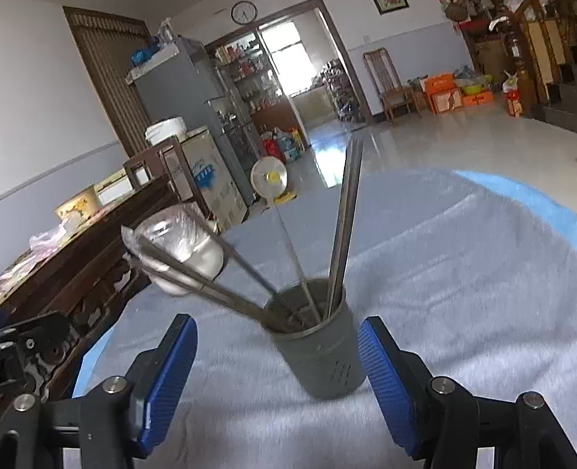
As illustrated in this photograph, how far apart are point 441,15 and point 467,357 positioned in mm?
5159

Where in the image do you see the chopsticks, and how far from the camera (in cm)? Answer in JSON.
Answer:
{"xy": [347, 219], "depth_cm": 27.7}

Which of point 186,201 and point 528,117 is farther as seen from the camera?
point 528,117

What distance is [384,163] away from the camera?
2900 mm

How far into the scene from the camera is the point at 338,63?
14.596 ft

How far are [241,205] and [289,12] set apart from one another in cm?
310.1

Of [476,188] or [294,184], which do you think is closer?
[476,188]

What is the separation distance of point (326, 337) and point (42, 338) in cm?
21.0

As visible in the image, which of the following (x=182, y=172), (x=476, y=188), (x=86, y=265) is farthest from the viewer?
(x=182, y=172)

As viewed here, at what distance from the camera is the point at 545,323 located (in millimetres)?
244

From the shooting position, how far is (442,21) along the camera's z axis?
367.0 cm

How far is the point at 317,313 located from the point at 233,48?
489.4 cm

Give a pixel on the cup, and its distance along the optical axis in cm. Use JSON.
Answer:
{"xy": [321, 353], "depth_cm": 26.7}

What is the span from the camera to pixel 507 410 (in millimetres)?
68

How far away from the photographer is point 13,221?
130.5cm

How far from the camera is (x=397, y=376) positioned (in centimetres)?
8.5

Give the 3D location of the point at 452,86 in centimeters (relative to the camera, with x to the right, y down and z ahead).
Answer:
(218.1, -193.9, 363.0)

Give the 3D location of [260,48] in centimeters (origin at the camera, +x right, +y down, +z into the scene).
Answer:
(-37.6, -272.3, 424.6)

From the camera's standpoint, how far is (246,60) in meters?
4.318
